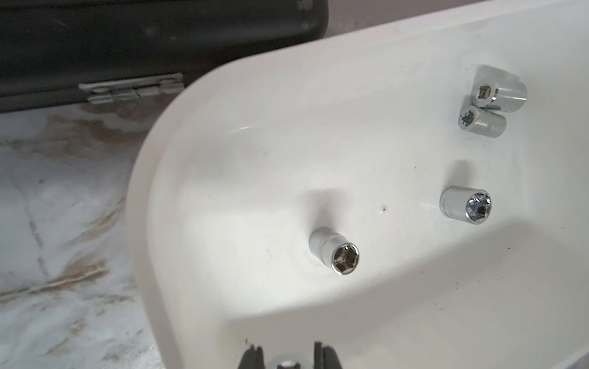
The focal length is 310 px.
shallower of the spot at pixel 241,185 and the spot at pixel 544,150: the spot at pixel 241,185
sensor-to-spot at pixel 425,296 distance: 203 mm
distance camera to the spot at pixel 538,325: 174 mm
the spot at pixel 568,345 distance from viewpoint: 161 mm
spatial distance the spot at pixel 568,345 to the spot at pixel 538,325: 15 mm
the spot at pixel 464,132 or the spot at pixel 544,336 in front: the spot at pixel 544,336
